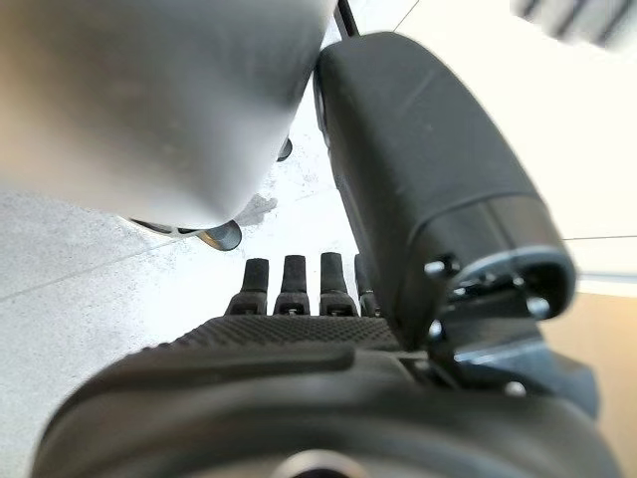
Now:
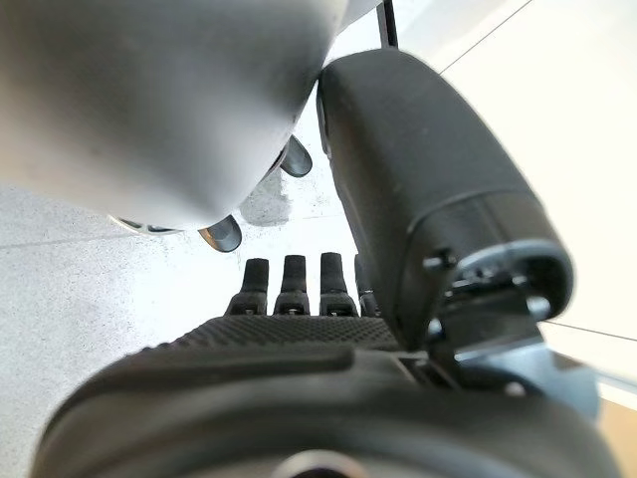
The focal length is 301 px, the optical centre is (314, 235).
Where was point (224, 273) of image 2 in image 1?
[233, 270]
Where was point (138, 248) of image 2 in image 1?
[143, 266]
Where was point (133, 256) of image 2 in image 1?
[140, 275]
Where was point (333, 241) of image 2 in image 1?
[330, 215]
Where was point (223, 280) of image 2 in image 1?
[233, 277]
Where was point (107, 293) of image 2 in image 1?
[124, 317]
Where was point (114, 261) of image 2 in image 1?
[122, 284]
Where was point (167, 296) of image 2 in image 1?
[184, 305]
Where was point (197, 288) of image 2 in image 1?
[210, 291]
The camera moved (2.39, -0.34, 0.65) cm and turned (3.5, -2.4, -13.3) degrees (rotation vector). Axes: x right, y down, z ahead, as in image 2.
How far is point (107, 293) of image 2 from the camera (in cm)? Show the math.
Match in image 1: (124, 317)
Lens distortion: small
Corrected for the turn = (124, 317) rotated by (-3.5, 2.4, 13.3) degrees = (123, 290)
Disparity in x = 123 − 107 = 16 px
Pixels from centre = 123 − 314 = -191 px
Depth = (focal length × move right − pixels from centre × move ahead) / disparity = (301 × 2.39 − (-191) × 0.65) / 16 = (719.39 − (-124.15)) / 16 = 843.54 / 16 = 52.7 cm
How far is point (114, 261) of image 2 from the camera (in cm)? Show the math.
Match in image 1: (122, 284)
Lens distortion: small
Corrected for the turn = (122, 284) rotated by (-3.5, 2.4, 13.3) degrees = (130, 258)
Disparity in x = 130 − 114 = 16 px
Pixels from centre = 130 − 314 = -184 px
Depth = (focal length × move right − pixels from centre × move ahead) / disparity = (301 × 2.39 − (-184) × 0.65) / 16 = (719.39 − (-119.6)) / 16 = 838.99 / 16 = 52.4 cm
